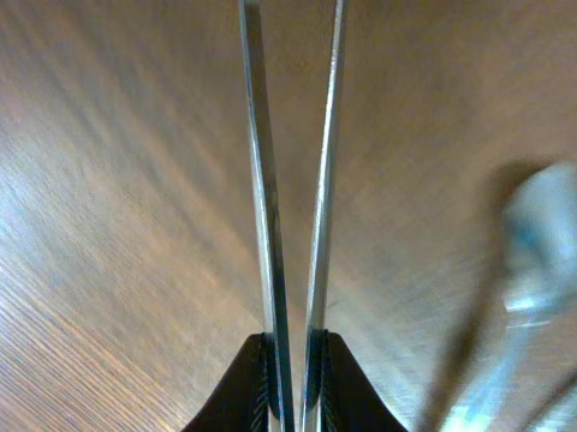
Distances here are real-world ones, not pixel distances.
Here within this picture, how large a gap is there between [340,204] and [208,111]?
4.8 cm

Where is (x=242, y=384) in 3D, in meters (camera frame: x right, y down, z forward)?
(-0.008, 0.030, 0.068)

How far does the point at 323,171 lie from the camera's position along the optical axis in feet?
0.383

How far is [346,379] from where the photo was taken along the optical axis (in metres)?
0.068

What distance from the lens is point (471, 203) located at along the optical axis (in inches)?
4.54

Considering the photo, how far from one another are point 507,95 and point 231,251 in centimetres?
9.4

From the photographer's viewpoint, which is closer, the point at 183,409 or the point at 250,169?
the point at 250,169

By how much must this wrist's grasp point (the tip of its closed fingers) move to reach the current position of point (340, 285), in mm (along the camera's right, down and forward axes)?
(15, -12, 30)

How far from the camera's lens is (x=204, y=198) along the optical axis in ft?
0.401

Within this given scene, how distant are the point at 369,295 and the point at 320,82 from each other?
0.221ft

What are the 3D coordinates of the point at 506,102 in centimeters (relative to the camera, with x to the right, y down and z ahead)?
(6.2, -3.2, 10.8)

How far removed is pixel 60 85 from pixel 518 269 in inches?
5.92

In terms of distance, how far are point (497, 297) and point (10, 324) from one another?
0.544ft

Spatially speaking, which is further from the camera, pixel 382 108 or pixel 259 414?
pixel 382 108

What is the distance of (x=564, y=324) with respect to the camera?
12.1cm

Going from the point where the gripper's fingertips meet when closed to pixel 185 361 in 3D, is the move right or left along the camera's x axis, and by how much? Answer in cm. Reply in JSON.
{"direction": "left", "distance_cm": 3.7}

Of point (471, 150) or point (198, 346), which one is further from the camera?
point (198, 346)

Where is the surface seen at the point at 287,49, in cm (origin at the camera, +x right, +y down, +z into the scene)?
(0.0, -4.7, 11.0)

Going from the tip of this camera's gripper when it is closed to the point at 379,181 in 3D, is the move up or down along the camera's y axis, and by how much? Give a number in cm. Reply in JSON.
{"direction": "up", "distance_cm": 4.4}

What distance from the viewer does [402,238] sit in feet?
0.392

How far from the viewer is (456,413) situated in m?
0.132

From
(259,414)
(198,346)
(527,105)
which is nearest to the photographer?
(259,414)

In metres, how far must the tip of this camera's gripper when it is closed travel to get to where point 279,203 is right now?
0.046

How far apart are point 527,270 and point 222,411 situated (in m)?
0.103

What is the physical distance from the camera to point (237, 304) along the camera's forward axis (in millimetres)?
130

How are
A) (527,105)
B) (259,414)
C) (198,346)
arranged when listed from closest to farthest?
(259,414)
(527,105)
(198,346)

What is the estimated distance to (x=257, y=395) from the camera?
0.071m
